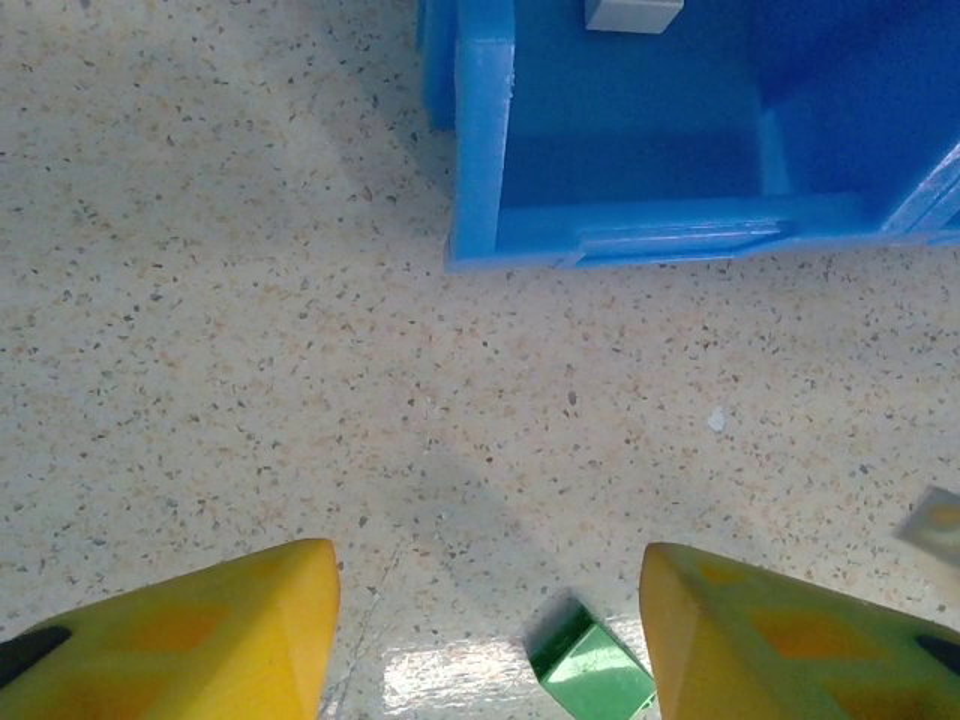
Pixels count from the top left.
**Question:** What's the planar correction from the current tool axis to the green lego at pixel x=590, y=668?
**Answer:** Go 3.9 centimeters right and 13.3 centimeters down.

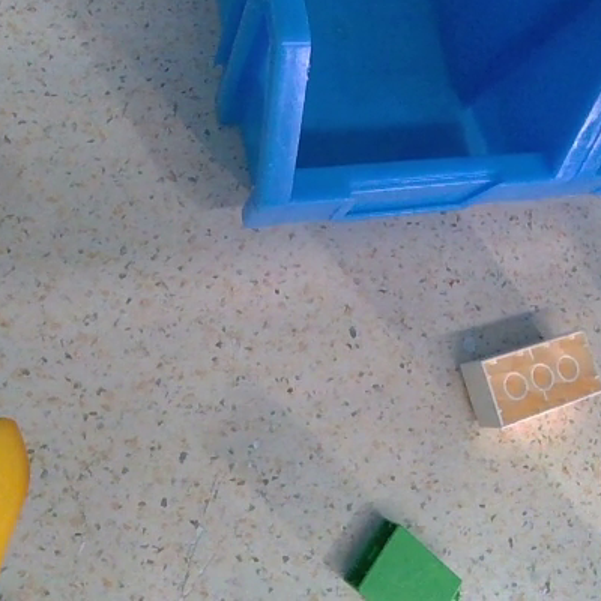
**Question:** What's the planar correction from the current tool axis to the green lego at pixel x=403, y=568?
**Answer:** Go 3.9 centimeters right and 16.2 centimeters down.

